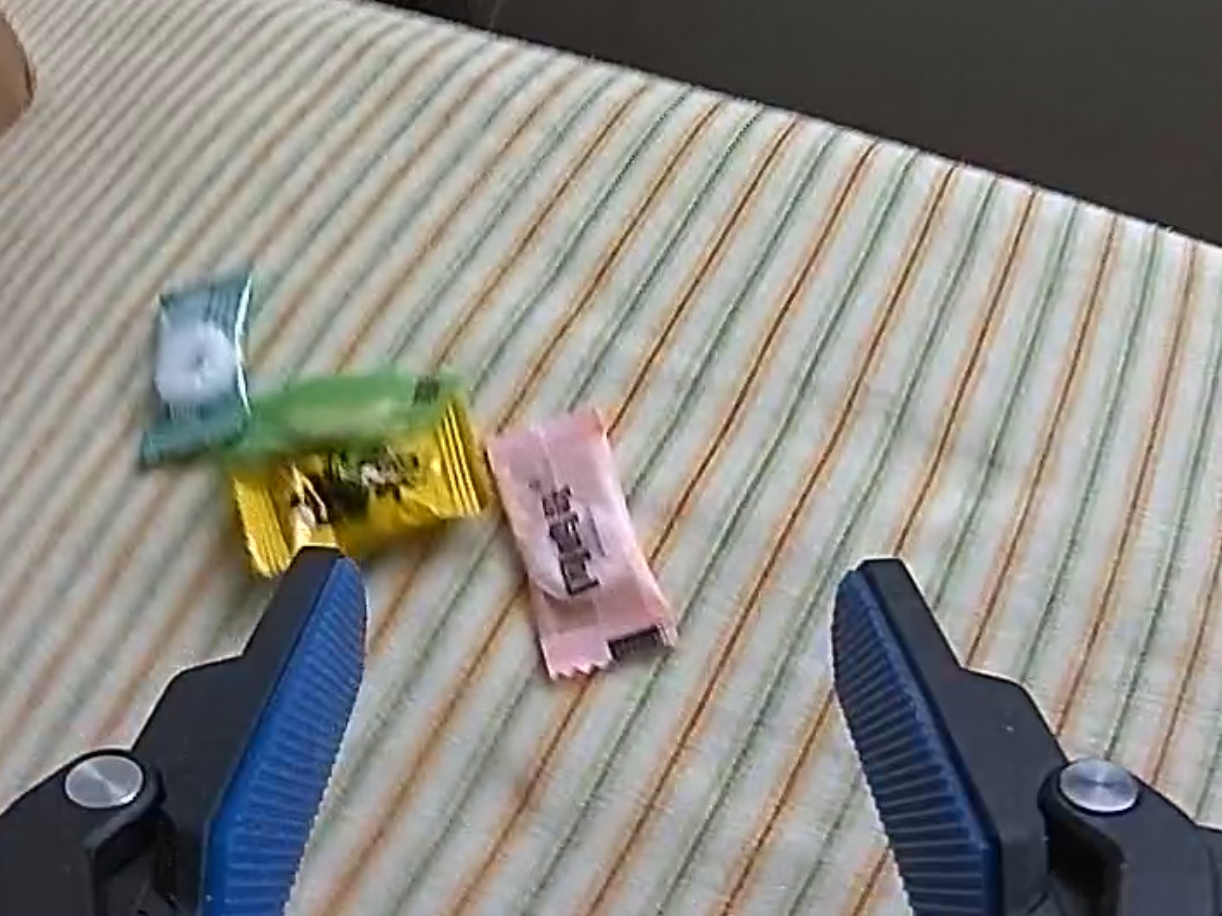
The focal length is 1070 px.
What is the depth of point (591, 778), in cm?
16.1
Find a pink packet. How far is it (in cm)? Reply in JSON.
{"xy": [557, 474], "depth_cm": 19.1}
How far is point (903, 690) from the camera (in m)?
0.092
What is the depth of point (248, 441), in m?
0.198
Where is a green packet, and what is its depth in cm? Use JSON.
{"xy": [374, 405], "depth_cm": 19.9}
